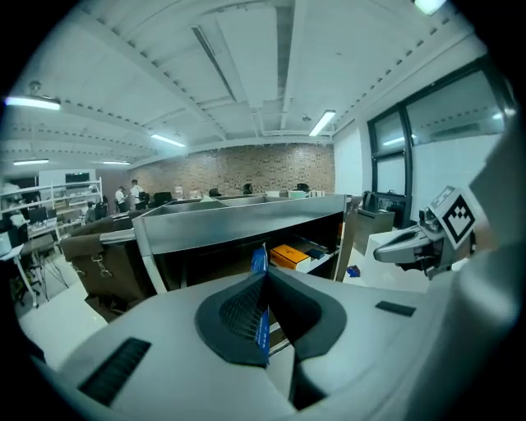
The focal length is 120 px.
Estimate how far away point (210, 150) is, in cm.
344.7
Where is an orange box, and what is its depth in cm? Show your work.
Pixel: (283, 256)
Edges: (271, 252), (310, 262)
Size in pixels = sqrt((310 - 271)^2 + (262 - 252)^2) = 40 px
Actual size: about 16.6 cm
Depth = focal length * actual size / size in pixels = 120 * 16.6 / 40 = 49.8 cm
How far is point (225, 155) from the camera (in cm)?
347.9
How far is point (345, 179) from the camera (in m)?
3.064
